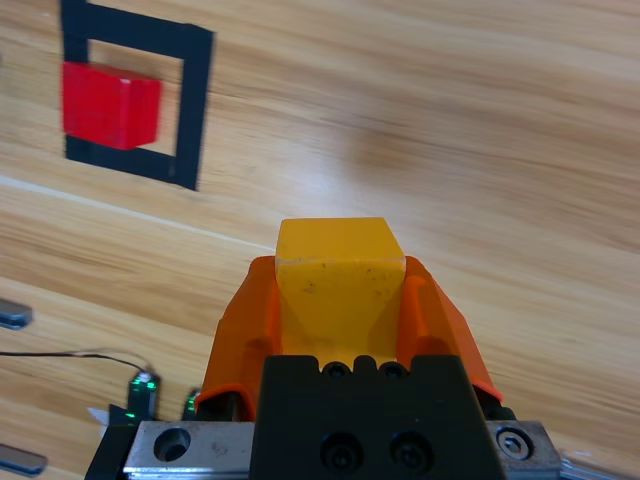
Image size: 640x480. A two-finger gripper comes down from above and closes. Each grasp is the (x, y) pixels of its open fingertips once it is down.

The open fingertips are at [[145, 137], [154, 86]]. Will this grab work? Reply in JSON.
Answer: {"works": false, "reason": "too_narrow"}

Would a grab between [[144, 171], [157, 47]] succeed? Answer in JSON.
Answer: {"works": true}

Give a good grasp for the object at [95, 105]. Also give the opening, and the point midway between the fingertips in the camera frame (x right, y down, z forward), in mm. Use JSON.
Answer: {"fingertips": [[85, 41], [156, 165]], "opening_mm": 83, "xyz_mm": [-126, -91, 249]}

